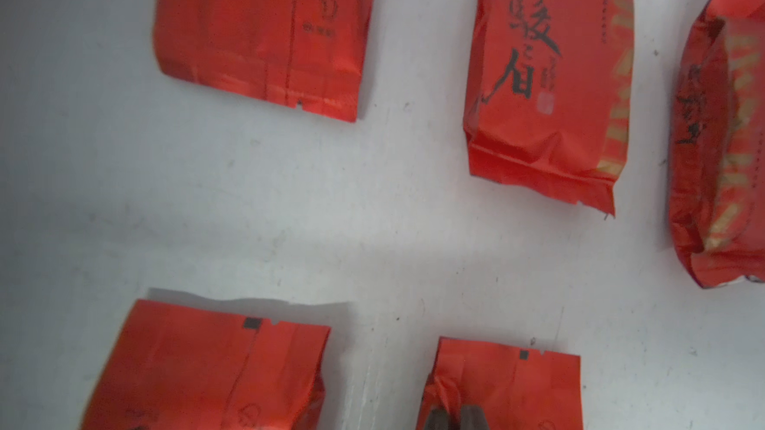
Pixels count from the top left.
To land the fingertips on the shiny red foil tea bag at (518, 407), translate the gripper 1.0in to the right, 0.2in up and 0.0in back.
